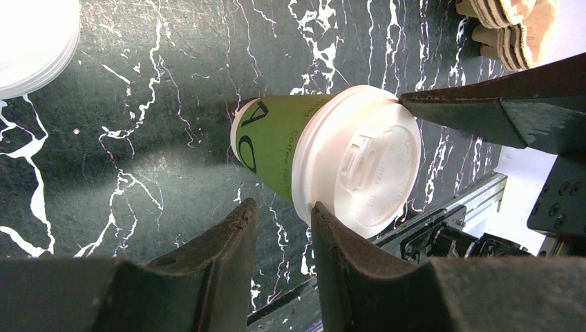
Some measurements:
Should a rope on the white lid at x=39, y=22 be pulled rightwards to centre it in the frame?
yes
If the white lid is tapped gently on its left side as the camera sees it, so it shifts a bit, are the cup and the white lid further apart or closer together afterwards?
closer together
